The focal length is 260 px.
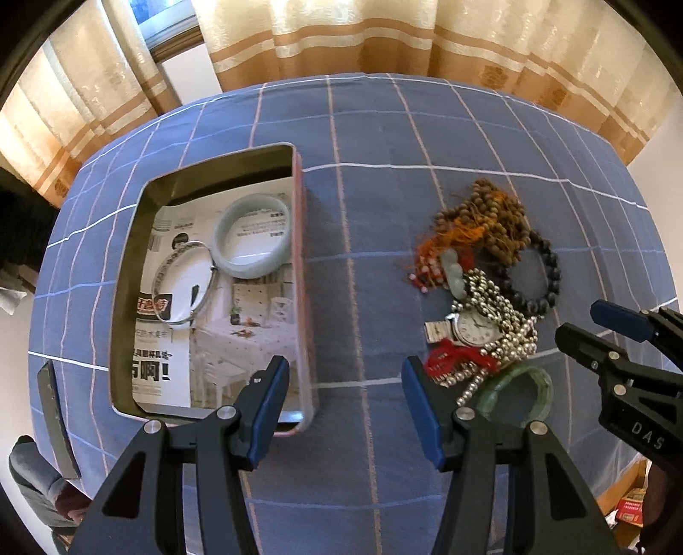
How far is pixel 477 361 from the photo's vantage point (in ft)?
0.493

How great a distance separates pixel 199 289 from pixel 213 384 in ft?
0.252

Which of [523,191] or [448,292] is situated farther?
[523,191]

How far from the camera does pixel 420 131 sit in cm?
23.7

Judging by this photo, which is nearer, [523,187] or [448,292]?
[448,292]

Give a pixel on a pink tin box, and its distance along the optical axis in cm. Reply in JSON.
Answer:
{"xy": [299, 238], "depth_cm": 15.6}

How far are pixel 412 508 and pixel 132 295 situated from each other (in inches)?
10.64

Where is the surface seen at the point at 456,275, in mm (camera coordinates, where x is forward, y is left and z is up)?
(179, -82, 13)

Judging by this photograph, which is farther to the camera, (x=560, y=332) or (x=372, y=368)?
(x=372, y=368)

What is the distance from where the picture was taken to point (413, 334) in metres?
0.175

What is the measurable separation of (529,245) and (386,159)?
157 mm

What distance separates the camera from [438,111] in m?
0.249

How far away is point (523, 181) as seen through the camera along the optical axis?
21.7 cm

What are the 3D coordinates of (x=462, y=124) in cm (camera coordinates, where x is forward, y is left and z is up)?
(24.2, -14.0, 20.1)

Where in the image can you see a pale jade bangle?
[252,240]

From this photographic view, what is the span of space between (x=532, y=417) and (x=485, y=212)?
0.556 feet

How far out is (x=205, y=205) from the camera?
212 millimetres

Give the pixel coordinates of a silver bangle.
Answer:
(184,286)

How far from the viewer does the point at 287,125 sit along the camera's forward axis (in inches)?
9.57

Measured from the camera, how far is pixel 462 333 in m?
0.167
